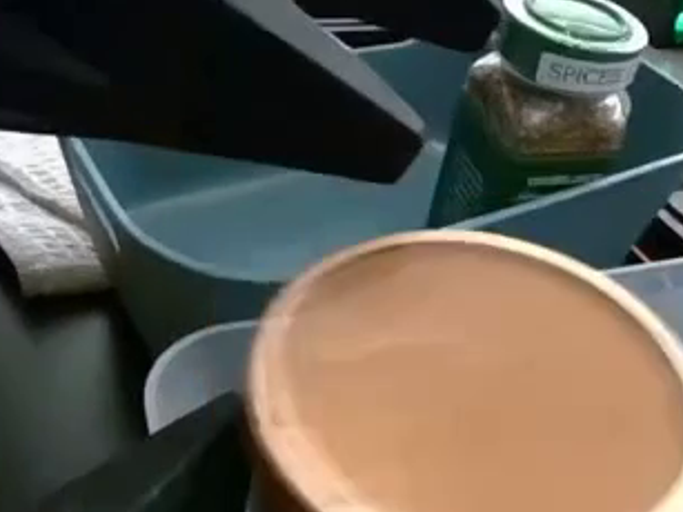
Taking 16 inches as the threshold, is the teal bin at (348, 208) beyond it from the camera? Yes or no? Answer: No.
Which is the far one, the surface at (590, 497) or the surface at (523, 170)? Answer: The surface at (523, 170) is further away.
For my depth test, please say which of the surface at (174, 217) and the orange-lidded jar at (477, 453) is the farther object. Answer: Looks like the surface at (174, 217).
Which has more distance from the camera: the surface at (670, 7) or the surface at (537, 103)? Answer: The surface at (670, 7) is more distant.
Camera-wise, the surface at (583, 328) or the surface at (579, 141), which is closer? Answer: Closer: the surface at (583, 328)
